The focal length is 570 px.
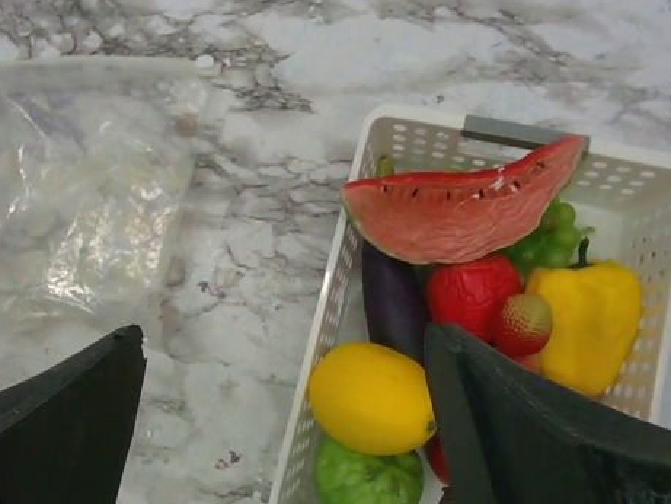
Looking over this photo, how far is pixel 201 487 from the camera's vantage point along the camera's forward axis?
0.430 meters

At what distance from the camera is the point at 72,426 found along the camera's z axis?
10.0cm

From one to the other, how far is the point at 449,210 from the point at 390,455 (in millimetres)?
154

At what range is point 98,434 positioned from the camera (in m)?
0.112

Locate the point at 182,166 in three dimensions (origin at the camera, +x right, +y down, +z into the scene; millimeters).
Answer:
(-130, -72, 480)

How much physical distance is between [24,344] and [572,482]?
49.3cm

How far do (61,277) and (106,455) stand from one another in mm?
401

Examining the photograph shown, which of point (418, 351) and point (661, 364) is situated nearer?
point (661, 364)

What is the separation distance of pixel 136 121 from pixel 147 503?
0.317 metres

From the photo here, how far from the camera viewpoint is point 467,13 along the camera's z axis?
1.588ft

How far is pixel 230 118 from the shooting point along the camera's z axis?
485 mm

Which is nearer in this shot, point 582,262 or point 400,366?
point 400,366

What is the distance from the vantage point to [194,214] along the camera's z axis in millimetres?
472

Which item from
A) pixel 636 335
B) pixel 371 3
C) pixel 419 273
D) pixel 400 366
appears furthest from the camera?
pixel 371 3

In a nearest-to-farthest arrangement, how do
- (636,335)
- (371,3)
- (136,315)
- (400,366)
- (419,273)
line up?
1. (400,366)
2. (636,335)
3. (419,273)
4. (136,315)
5. (371,3)

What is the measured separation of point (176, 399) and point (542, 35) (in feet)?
1.367

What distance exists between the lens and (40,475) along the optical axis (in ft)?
0.288

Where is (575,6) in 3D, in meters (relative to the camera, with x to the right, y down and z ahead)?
(0.196, -0.201, 0.477)

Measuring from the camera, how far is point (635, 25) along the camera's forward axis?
18.47 inches

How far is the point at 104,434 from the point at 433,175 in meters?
0.277

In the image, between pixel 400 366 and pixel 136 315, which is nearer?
pixel 400 366

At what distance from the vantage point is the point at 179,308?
1.502 ft

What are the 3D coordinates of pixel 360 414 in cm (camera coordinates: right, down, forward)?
(1.4, 9.4, 32.9)
